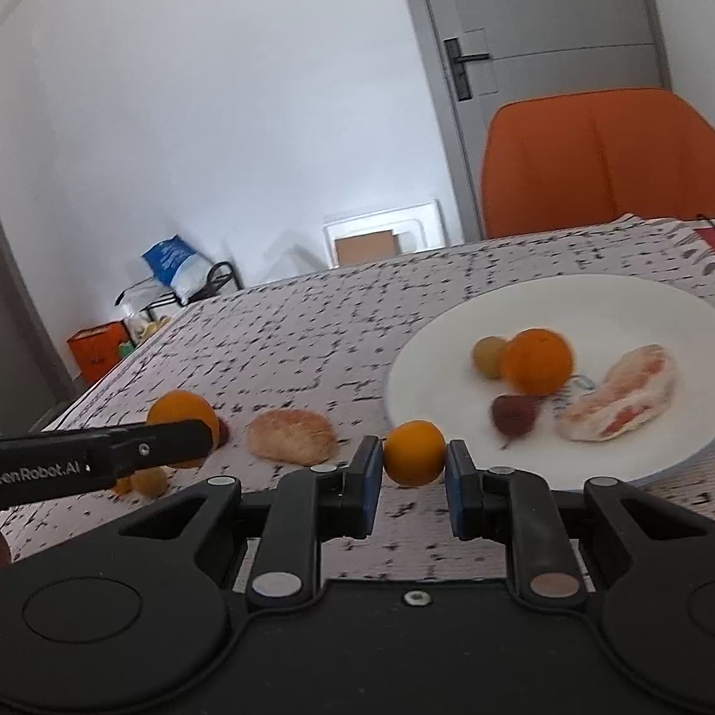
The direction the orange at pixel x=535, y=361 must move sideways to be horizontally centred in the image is left.
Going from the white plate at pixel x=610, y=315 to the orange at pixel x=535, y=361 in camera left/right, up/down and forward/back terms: 6.6 cm left, 2.8 cm down and 4.5 cm back.
